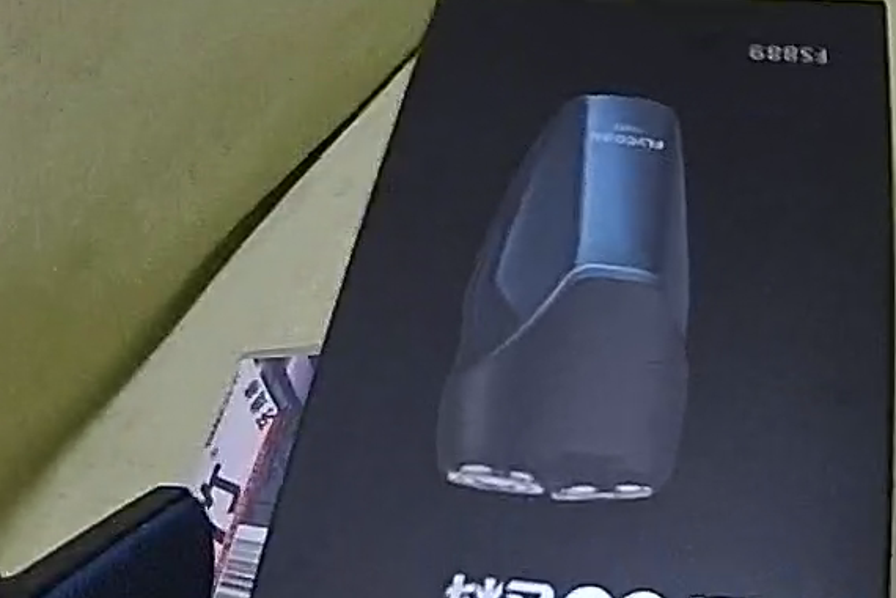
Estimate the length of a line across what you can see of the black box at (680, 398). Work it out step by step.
True size ≈ 7.6 cm
Opposite edges: (318, 375), (890, 412)
Apparent size = √((890 - 318)² + (412 - 375)²) = 573 px
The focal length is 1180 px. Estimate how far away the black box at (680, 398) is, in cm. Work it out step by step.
Distance = focal length × true size / apparent size = 1180 × 7.6 / 573 = 15.7 cm
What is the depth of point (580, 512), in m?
0.14
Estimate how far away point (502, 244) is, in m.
0.17
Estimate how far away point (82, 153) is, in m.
0.35
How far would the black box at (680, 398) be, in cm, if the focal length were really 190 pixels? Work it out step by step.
Distance = focal length × true size / apparent size = 190 × 7.6 / 573 = 2.5 cm
